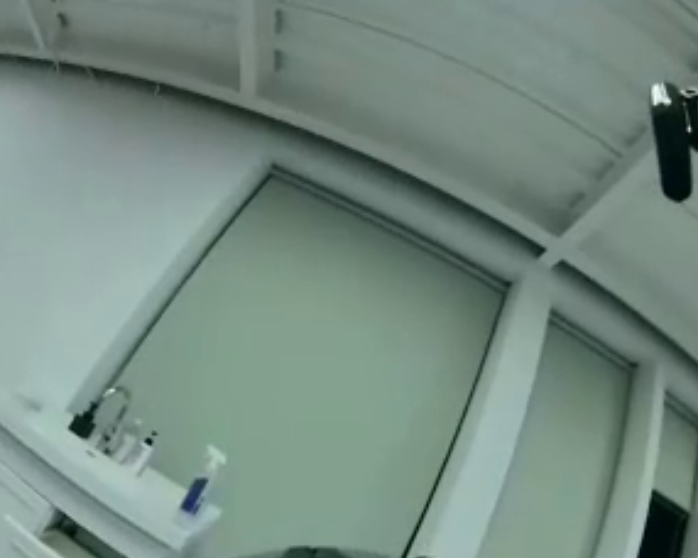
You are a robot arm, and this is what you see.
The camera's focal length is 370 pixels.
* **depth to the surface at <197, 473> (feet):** 4.3
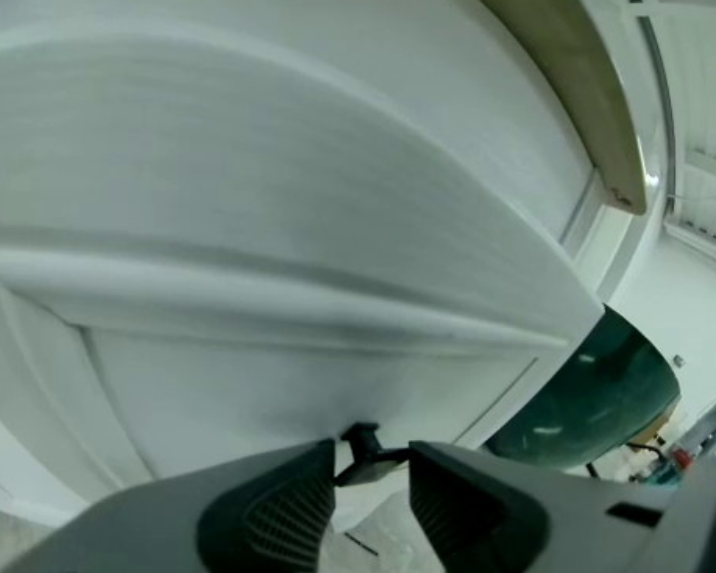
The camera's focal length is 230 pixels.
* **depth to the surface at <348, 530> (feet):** 1.2
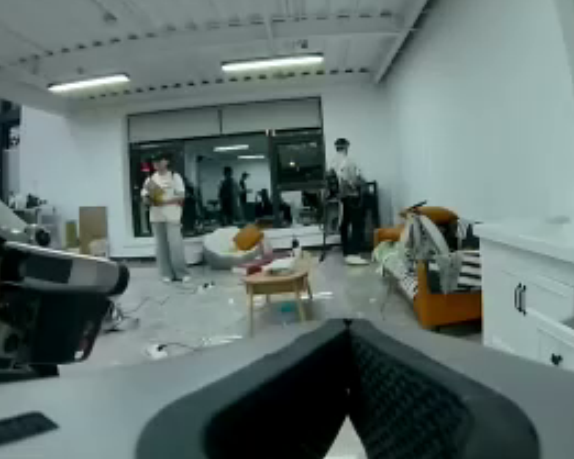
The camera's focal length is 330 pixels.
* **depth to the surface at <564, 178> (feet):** 4.1
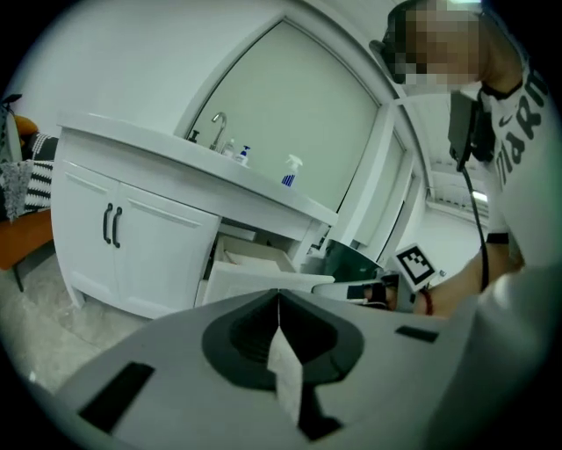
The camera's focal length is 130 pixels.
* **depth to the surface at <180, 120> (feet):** 1.7
